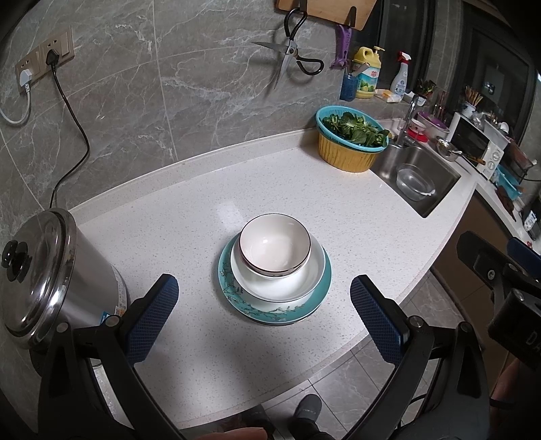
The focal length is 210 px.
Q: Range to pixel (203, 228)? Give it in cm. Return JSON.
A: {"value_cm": 50.4}
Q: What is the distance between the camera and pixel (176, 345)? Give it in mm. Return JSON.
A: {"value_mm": 312}
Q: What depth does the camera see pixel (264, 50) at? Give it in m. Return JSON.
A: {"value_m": 0.442}
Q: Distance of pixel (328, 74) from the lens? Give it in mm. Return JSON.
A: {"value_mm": 573}
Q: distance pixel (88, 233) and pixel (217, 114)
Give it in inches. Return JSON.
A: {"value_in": 21.3}
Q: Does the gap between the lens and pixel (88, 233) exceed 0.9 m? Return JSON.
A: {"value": false}
